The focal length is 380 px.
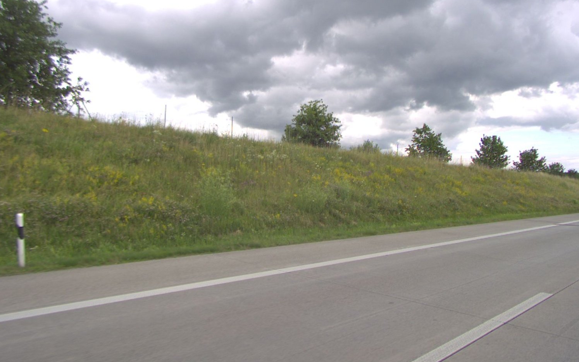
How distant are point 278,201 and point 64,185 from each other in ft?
28.9

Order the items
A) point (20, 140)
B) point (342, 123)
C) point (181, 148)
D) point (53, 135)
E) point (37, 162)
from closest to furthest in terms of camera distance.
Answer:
point (37, 162) < point (20, 140) < point (53, 135) < point (181, 148) < point (342, 123)

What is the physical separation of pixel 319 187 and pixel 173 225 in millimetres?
8707

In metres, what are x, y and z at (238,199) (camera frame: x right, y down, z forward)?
(-2.19, 0.77, 16.46)

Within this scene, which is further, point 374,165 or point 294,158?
point 374,165

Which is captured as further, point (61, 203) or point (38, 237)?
point (61, 203)

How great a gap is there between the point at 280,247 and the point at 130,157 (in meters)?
9.59

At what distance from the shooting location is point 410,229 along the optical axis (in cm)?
1634

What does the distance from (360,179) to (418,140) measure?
32.5 meters

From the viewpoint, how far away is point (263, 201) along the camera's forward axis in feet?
57.4

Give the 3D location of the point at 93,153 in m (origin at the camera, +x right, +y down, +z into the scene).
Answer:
(-8.20, -1.10, 15.80)

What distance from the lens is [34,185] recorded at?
12212 millimetres

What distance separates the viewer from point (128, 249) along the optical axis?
9.04m

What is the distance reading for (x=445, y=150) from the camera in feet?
172

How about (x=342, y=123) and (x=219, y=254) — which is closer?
(x=219, y=254)

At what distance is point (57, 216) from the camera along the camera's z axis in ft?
36.0

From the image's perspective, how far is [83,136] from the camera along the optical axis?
17.2m

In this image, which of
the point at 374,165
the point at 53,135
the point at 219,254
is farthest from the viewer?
the point at 374,165

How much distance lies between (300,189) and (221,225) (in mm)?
5513

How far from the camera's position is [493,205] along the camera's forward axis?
33.4m

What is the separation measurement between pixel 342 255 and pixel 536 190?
50.0 meters

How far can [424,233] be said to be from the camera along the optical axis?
1496cm

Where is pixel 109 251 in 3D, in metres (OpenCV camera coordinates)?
(-4.21, 1.59, 8.75)
